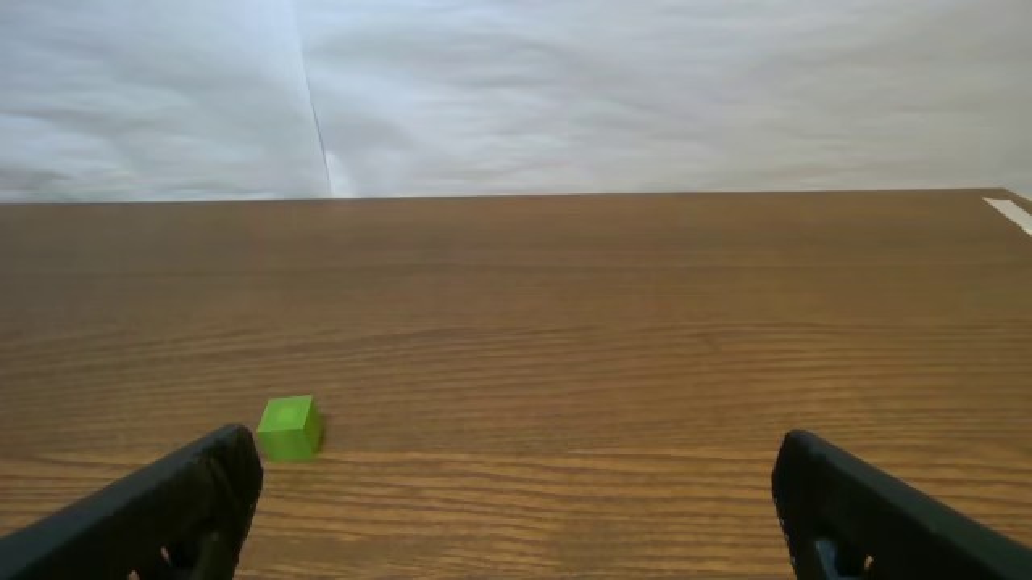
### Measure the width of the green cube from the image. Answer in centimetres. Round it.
3 centimeters.

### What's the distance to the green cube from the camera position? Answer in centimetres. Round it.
30 centimeters.

